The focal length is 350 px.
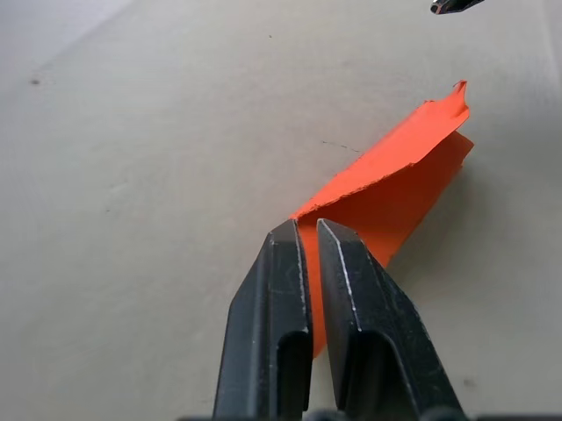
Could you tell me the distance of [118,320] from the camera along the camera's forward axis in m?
0.118

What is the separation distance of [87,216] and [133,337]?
0.176 feet

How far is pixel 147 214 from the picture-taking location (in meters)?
0.142

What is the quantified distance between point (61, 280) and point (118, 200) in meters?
0.038

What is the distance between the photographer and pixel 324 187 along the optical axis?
162 mm

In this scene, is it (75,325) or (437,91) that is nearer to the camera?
(75,325)

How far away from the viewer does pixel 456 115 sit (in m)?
0.152

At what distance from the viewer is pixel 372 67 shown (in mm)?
225

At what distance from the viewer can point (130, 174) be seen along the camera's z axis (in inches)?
5.95

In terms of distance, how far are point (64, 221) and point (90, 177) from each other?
2.2cm

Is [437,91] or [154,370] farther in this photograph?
[437,91]

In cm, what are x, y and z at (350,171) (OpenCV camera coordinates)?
(3.2, -1.8, 16.1)

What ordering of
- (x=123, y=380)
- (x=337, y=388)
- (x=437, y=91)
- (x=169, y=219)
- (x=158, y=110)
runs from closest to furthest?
(x=337, y=388) < (x=123, y=380) < (x=169, y=219) < (x=158, y=110) < (x=437, y=91)

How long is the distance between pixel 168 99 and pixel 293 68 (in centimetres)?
7.9

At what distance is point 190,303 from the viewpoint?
126mm

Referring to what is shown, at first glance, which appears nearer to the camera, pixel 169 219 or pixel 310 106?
pixel 169 219

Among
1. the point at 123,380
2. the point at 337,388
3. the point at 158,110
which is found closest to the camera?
the point at 337,388

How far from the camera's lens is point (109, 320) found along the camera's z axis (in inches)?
4.64

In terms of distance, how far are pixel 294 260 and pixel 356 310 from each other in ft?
0.053

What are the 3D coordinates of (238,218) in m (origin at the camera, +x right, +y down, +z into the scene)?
(-0.018, 0.004, 0.148)

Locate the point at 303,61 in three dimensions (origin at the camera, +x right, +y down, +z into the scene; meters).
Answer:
(0.014, -0.093, 0.216)

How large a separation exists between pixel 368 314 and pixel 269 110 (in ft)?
0.482

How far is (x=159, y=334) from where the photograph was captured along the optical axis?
0.387 ft
